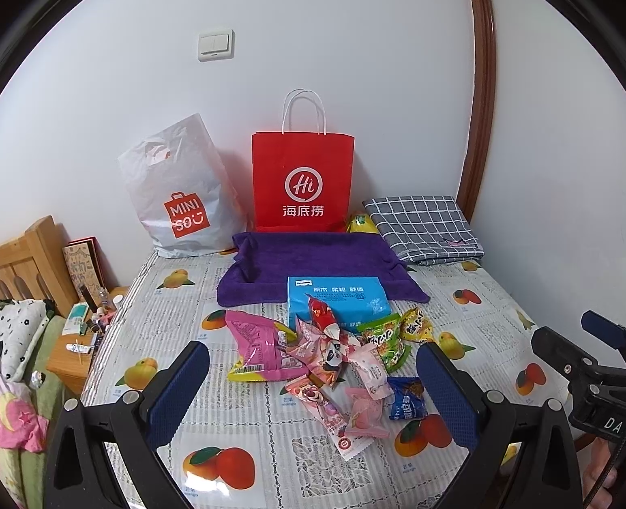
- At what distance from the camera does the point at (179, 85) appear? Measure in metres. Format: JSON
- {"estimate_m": 0.451}
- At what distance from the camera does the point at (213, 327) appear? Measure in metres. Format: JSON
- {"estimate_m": 0.369}
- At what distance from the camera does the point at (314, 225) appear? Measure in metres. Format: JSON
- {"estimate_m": 0.606}
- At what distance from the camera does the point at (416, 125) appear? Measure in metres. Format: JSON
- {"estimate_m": 0.622}
